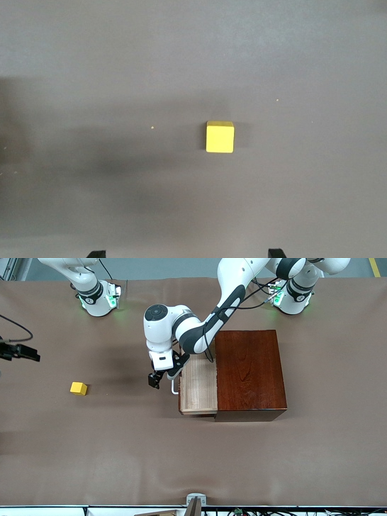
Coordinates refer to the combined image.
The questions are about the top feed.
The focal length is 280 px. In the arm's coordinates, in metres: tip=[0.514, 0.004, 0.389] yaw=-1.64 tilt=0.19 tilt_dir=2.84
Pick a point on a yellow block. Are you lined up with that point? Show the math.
Yellow block: at (220, 136)
Going straight down, the gripper lands at: (206, 130)
Offset right in the image ≈ 0.024 m
Offset up in the image ≈ -0.012 m
Image right, in the arm's axes = (cos(yaw), sin(yaw)) = (cos(-1.64), sin(-1.64)) = (-0.069, -0.998)
Image up, in the arm's axes = (-sin(yaw), cos(yaw)) = (0.998, -0.069)
Move = offset right × image right + offset up × image up = 0.024 × (-0.069, -0.998) + (-0.012) × (0.998, -0.069) = (-0.014, -0.023) m
Goal = tip + move = (0.514, 0.004) + (-0.014, -0.023) = (0.500, -0.019) m
Distance to move = √((-0.014)² + (-0.023)²) = 0.027 m
Lined up (within 0.02 m)? 0.027 ≥ 0.02, so no
